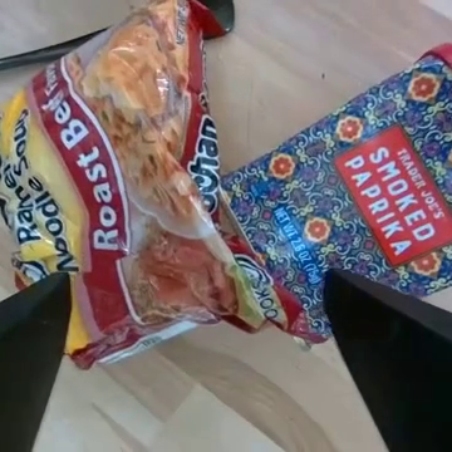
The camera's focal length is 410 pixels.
With col = 1 - int(2 * x / width), which index would the ramen noodle packet located at 147,188 get, column 1 or column 0?
Answer:
Column 1
Which side edge, right or left, could the ramen noodle packet located at 147,188 reach only after the longer sideways trip?
Answer:
Right
If a hand at the photo's centre reaches for the smoked paprika tin located at 397,188, does it go right or left?
Answer:
Right
